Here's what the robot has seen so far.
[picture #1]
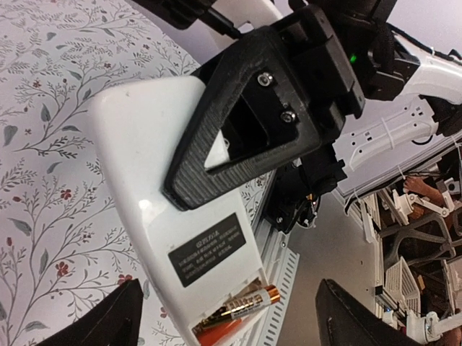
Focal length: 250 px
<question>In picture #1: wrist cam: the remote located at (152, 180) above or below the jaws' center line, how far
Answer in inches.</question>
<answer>Up by 1.9 inches.</answer>
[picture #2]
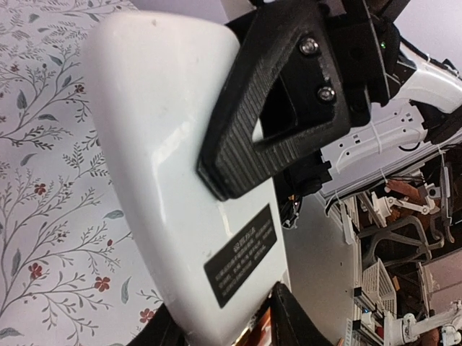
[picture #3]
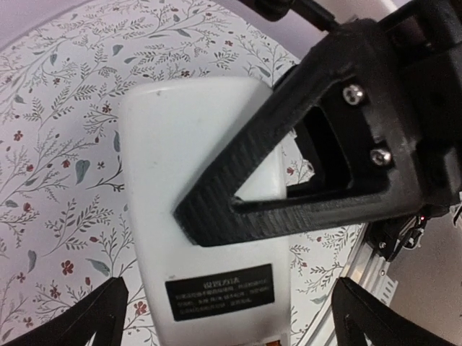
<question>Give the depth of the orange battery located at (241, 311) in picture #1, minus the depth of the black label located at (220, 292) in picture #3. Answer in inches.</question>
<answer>1.1 inches.</answer>
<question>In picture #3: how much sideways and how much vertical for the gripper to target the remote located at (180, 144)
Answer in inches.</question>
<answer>Left by 0.6 inches and up by 2.5 inches.</answer>
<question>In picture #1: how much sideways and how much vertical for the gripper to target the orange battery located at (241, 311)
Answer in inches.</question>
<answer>Right by 0.2 inches and down by 0.7 inches.</answer>
